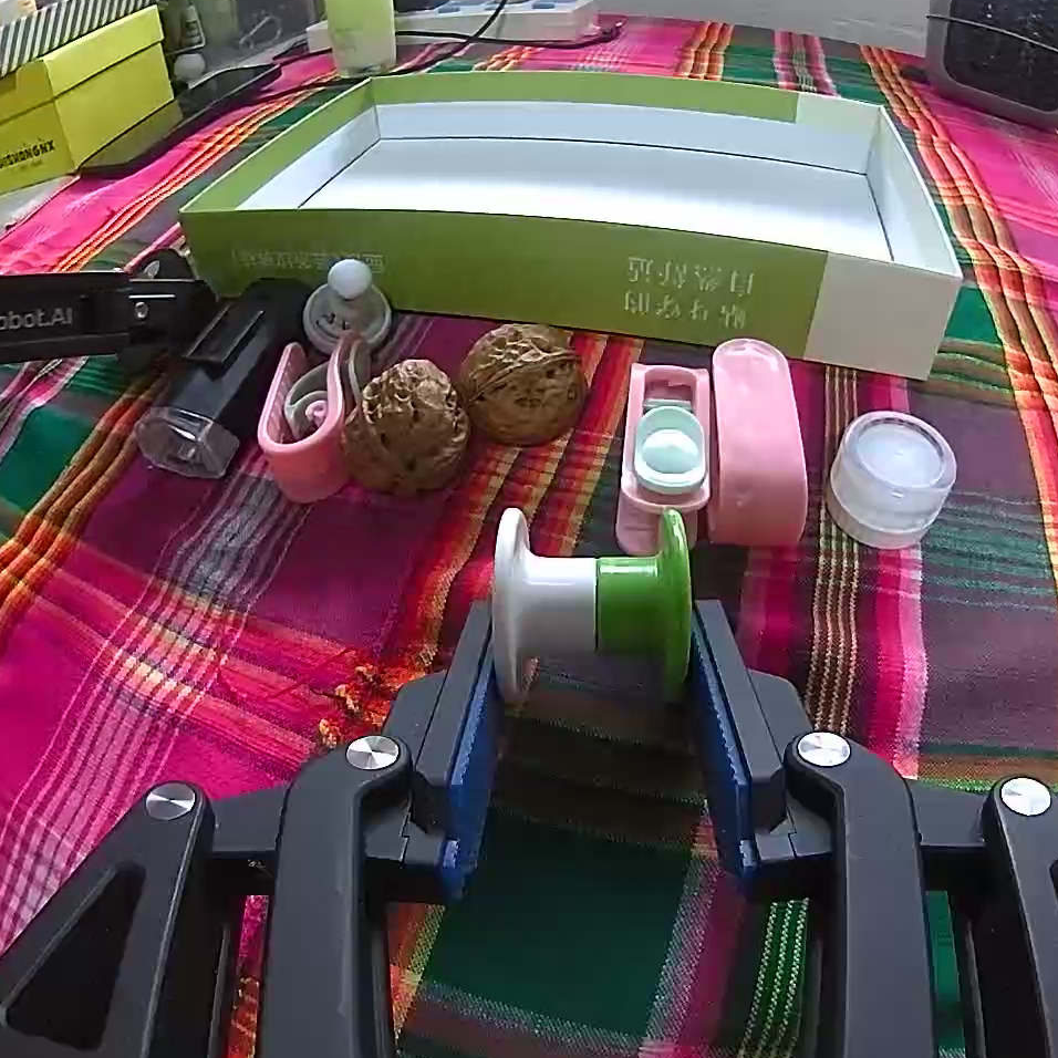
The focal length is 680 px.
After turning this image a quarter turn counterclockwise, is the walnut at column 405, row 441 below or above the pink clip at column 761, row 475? below
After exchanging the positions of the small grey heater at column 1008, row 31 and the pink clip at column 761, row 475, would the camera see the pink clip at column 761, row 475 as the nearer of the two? no
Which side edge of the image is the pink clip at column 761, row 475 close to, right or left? right
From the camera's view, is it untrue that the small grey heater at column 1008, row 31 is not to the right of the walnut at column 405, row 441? yes
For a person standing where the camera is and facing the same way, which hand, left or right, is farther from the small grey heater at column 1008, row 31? left
